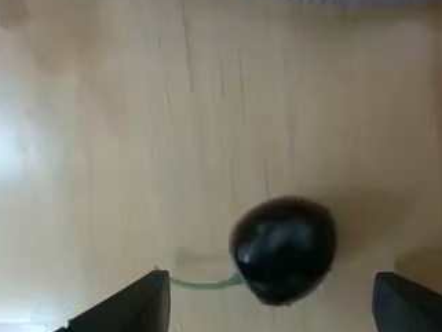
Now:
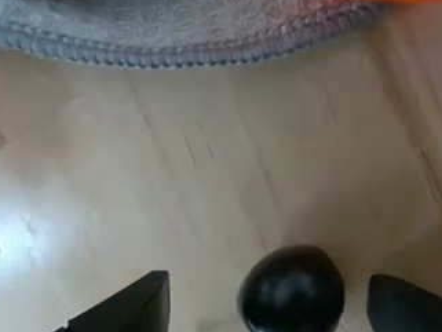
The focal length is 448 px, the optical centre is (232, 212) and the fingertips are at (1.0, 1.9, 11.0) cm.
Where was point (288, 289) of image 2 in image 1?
[284, 237]
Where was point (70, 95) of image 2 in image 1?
out of view
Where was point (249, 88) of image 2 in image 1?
[303, 33]
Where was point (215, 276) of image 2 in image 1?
[208, 210]
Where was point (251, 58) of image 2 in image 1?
out of view
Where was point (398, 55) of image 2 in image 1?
out of view
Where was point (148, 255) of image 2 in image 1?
[145, 178]
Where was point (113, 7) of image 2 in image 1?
out of view
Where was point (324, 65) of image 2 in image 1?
[384, 30]
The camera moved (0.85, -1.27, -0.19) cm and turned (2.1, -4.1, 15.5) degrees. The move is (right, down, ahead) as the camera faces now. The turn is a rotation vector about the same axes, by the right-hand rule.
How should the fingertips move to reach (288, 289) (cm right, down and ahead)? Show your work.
Same point in image 1: (284, 237)
Lens distortion: small
Without the rotation = (284, 237) rotated by (-2.1, 4.1, -15.5) degrees = (324, 234)
Parallax in y = 234 − 289 = -55 px
Pixels from centre = 234 − 212 = 22 px
Depth = (focal length × move down − pixels from centre × move ahead) ÷ parallax = (448 × (-1.27) − 22 × (-0.19)) ÷ (-55) = (-568.96 − (-4.18)) ÷ (-55) = -564.78 ÷ (-55) = 10.3 cm
Right of the camera = (x − centre x) × depth ÷ focal length = (288 − 232) × 10.3 ÷ 448 = 1.3 cm
Down from the camera = (y − centre y) × depth ÷ focal length = (289 − 212) × 10.3 ÷ 448 = 1.8 cm
Offset = (right, down, depth) − fingertips = (1.3, 1.8, 10.3) − (1.0, 1.9, 11.0) = (0.3, -0.1, -0.7) cm
Would closing now pinch that exact spot? yes
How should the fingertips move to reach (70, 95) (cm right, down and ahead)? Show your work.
Same point in image 1: out of view, so can't triangulate
Estimated depth ≈ 12.6 cm
Right of the camera = (x − centre x) × depth ÷ focal length = (70 − 232) × 12.6 ÷ 448 = -4.6 cm
Down from the camera = (y − centre y) × depth ÷ focal length = (95 − 212) × 12.6 ÷ 448 = -3.3 cm
Offset = (right, down, depth) − fingertips = (-4.6, -3.3, 12.6) − (1.0, 1.9, 11.0) = (-5.6, -5.2, 1.6) cm
Would closing now pinch that exact spot? no
